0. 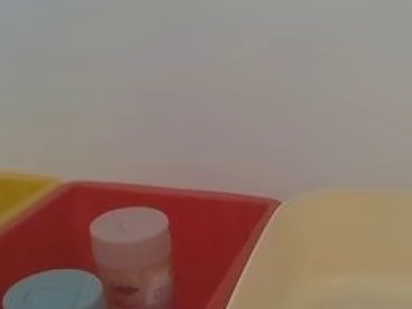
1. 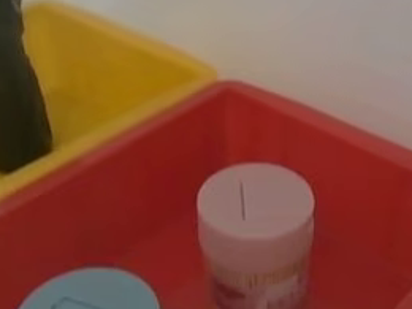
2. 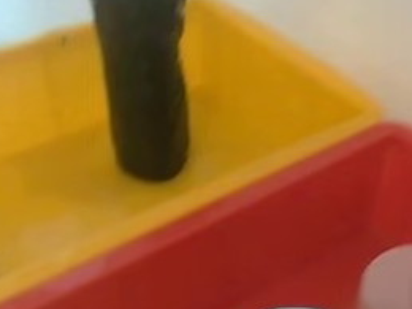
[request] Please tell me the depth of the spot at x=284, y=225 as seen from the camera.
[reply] Somewhere near 303mm.
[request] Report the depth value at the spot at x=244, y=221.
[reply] Approximately 283mm.
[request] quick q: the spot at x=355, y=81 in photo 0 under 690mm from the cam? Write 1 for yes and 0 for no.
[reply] 1
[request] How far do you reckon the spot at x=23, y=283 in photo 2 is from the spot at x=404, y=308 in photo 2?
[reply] Roughly 143mm in a straight line.
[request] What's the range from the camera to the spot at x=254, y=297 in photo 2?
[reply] Roughly 317mm.
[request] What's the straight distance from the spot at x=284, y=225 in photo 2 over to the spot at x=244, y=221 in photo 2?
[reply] They're about 29mm apart.
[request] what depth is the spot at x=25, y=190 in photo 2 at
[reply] 386mm.
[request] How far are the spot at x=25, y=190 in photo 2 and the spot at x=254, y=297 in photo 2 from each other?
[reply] About 157mm, straight-line.
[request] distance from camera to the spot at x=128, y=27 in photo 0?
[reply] Maybe 547mm.
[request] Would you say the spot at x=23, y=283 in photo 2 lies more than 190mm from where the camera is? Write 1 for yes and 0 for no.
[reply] 1
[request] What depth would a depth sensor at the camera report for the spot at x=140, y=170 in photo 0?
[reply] It's roughly 586mm from the lens.
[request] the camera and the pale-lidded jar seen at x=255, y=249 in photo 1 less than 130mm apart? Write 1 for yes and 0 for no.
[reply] 0
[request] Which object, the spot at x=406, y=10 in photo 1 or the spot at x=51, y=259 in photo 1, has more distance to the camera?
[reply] The spot at x=406, y=10 in photo 1, by depth.
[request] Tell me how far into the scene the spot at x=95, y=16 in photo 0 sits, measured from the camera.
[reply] It's about 554mm away.
